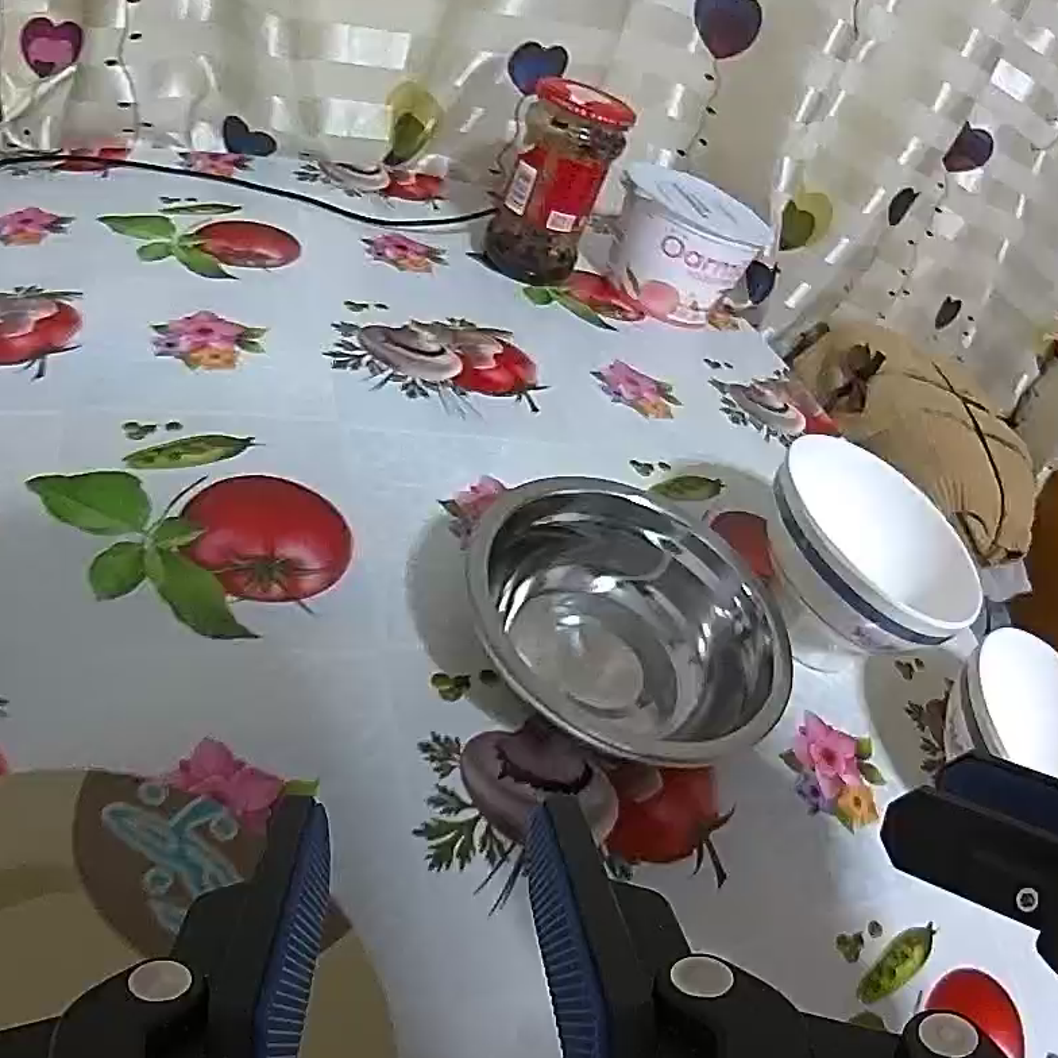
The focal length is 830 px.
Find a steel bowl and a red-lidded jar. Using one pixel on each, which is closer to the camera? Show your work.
Steel bowl: pixel (626, 622), depth ≈ 32.7 cm
Red-lidded jar: pixel (574, 128), depth ≈ 43.0 cm
Depths: 32.7 < 43.0
Answer: steel bowl
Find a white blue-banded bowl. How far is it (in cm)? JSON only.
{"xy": [1023, 707], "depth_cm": 31.9}
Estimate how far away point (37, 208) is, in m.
0.443
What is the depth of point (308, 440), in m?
0.354
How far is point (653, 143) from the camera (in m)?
0.590
